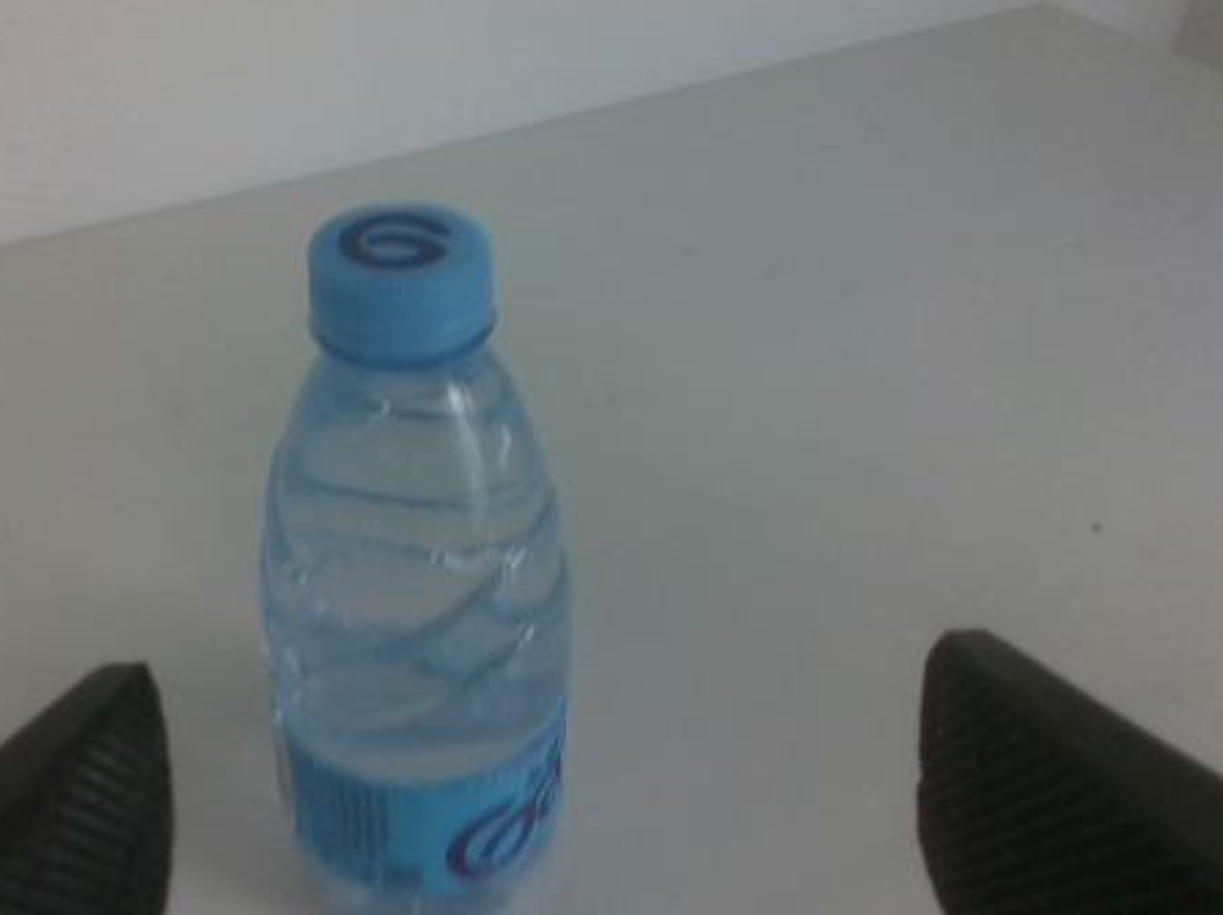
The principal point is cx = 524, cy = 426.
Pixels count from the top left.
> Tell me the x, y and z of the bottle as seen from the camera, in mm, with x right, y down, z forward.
[-20, 31, 235]
